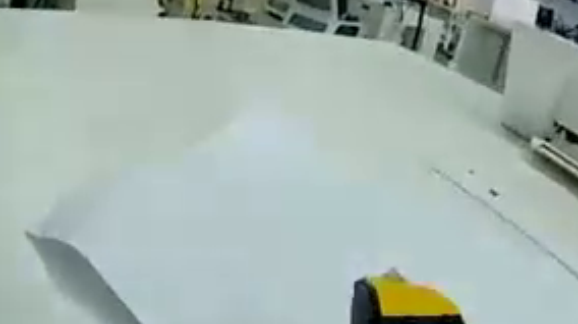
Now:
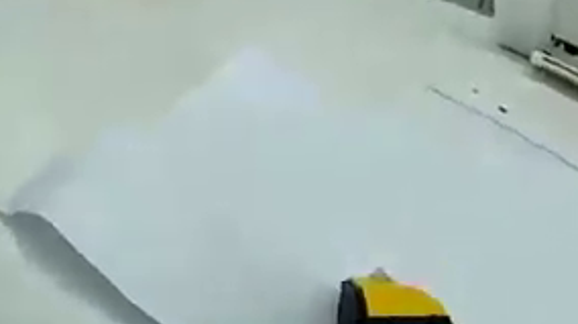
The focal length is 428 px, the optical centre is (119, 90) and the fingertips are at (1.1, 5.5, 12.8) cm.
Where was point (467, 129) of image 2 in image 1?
[458, 209]
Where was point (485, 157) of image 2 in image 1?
[471, 238]
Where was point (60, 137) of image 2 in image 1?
[83, 165]
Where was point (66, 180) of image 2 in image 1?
[91, 209]
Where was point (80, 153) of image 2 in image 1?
[103, 183]
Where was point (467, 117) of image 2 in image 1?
[459, 196]
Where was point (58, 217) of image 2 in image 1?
[88, 247]
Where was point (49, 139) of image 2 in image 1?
[74, 166]
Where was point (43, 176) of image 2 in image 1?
[70, 202]
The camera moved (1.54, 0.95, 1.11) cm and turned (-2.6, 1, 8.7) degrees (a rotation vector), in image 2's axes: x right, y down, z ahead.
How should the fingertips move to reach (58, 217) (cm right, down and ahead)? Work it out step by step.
In image 1: (88, 247)
Lens distortion: small
Corrected for the turn = (88, 247) rotated by (2.6, -1, -8.7) degrees = (103, 229)
Shift in x = 103 − 58 = 45 px
Pixels from centre = 103 − 119 = -16 px
Depth = (focal length × move right − pixels from centre × move ahead) / shift = (428 × 1.54 − (-16) × 1.11) / 45 = (659.12 − (-17.76)) / 45 = 676.88 / 45 = 15.0 cm
Right of the camera ≈ -2.2 cm
Down from the camera ≈ 4.6 cm
From the fingertips = (right, down, depth) − fingertips = (-2.2, 4.6, 15.0) − (1.1, 5.5, 12.8) = (-3.3, -0.9, 2.2) cm
Would closing now pinch that exact spot? no
